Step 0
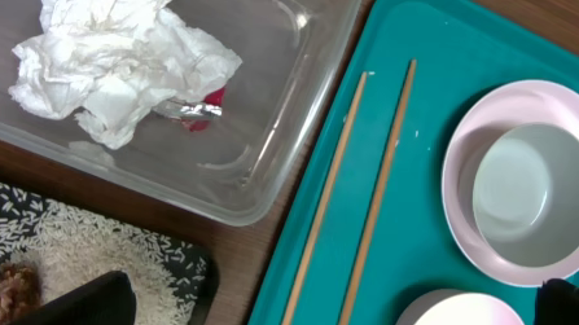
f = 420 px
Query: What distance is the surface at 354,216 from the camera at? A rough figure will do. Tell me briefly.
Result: I'd estimate 36 cm.
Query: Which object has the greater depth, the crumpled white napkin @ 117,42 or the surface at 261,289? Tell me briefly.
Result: The surface at 261,289 lies farther out.
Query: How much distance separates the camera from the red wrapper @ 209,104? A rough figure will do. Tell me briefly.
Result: That's 30 cm.
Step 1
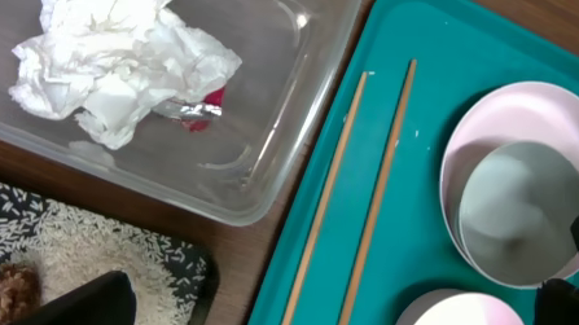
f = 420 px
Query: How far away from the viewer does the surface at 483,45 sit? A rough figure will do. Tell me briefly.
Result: Roughly 37 cm.
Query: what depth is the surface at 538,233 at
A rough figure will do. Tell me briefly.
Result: Roughly 37 cm.
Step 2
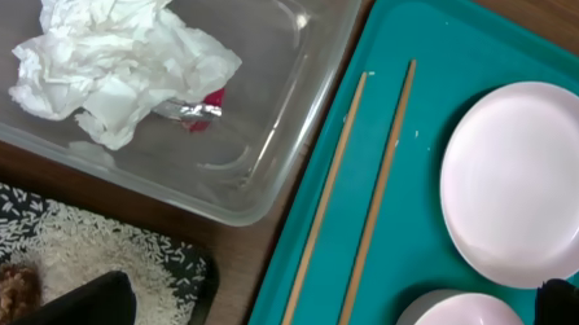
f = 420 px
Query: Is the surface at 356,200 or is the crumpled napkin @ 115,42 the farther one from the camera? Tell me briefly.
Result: The surface at 356,200 sits farther back.
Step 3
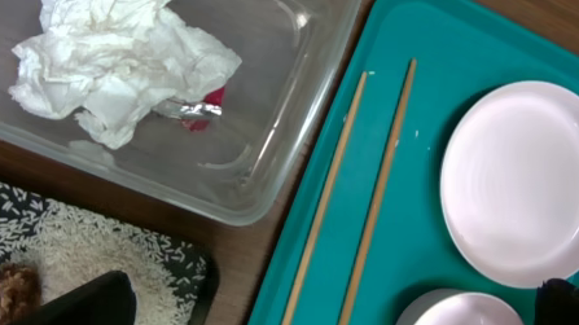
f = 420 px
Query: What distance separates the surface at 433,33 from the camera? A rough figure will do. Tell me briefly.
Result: That's 36 cm.
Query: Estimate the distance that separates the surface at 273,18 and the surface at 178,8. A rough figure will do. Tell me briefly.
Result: My estimate is 7 cm.
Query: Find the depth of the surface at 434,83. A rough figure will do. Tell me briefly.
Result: Depth: 36 cm.
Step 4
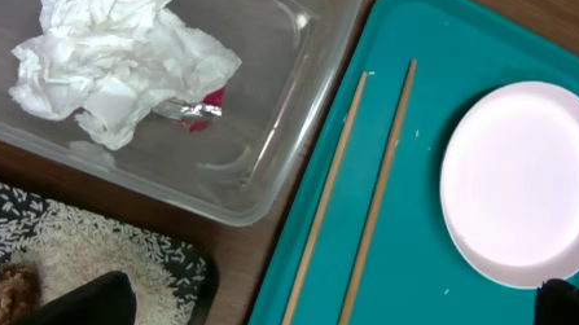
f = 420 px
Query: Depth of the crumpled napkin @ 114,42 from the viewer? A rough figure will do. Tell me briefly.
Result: Maybe 28 cm.
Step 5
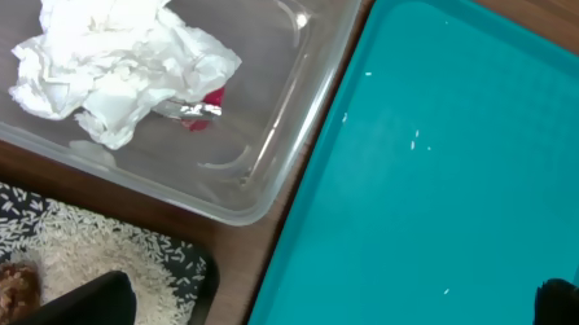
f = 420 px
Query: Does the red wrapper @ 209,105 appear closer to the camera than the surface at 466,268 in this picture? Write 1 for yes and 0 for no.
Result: 1
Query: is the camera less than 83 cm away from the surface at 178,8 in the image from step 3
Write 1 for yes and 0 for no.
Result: 1
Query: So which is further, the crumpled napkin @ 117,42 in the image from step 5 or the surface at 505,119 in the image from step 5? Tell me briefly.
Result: That's the surface at 505,119 in the image from step 5.
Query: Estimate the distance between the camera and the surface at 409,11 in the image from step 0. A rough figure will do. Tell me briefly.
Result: 36 cm, roughly.
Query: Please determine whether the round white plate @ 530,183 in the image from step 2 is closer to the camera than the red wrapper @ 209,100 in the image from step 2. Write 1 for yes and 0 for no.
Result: 0
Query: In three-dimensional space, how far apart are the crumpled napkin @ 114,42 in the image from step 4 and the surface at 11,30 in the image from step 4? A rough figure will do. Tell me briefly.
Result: 10 cm or so.
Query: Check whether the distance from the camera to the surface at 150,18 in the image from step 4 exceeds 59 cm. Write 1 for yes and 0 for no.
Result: 0
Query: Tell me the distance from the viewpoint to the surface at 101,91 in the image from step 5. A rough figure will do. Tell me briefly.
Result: 28 cm from the camera.
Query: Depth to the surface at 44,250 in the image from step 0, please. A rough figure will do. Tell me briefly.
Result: The depth is 33 cm.
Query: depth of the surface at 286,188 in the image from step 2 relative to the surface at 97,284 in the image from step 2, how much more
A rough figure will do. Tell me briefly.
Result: Around 26 cm, I think.
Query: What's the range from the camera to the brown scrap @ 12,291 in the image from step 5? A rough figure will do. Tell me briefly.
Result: I'd say 32 cm.
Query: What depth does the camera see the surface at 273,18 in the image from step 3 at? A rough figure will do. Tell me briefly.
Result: Its depth is about 34 cm.
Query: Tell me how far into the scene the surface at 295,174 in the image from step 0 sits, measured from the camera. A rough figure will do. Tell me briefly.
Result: 35 cm.
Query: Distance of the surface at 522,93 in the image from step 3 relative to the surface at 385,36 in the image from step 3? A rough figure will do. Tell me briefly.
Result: approx 14 cm
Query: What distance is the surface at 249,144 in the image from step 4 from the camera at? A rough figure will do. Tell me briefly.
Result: Roughly 35 cm from the viewpoint.
